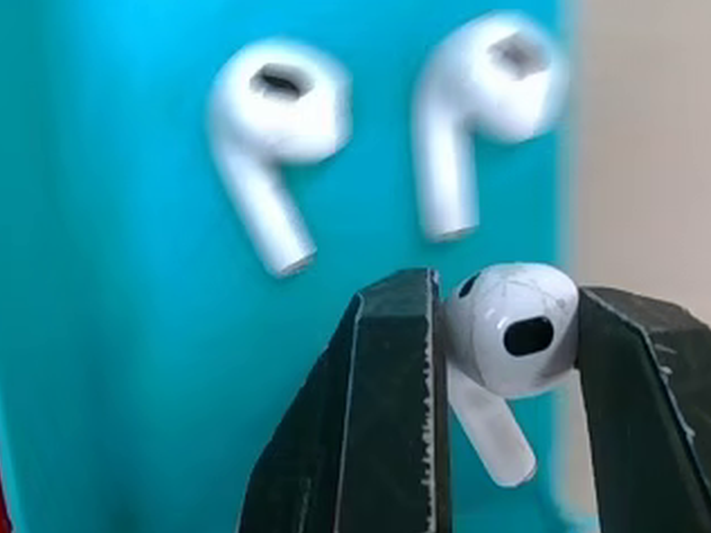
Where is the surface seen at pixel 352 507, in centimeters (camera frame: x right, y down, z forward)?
(0.0, 1.7, 6.2)

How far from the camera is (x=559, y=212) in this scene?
0.123m

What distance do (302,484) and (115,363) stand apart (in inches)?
2.74

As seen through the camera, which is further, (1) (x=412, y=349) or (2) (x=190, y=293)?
(2) (x=190, y=293)

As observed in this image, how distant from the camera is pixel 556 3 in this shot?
0.378ft

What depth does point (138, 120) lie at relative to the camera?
0.120m

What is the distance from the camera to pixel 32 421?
0.349 ft

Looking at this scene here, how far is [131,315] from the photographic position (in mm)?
127

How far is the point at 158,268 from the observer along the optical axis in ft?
0.412

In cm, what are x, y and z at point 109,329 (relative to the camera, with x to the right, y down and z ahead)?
(-3.3, 0.9, 12.7)

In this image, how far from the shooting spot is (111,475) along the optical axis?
0.433 feet

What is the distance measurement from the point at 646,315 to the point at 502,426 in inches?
1.32

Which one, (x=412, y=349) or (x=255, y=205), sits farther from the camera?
(x=255, y=205)

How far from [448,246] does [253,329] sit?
0.099 feet

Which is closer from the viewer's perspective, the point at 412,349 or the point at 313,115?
the point at 412,349

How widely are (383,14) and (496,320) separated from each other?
4.6 cm

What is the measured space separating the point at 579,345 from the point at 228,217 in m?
0.052

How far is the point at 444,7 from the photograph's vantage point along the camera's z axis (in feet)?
0.381

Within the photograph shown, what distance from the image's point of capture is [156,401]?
131 millimetres

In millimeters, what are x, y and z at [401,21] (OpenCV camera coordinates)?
(6, -32, 117)
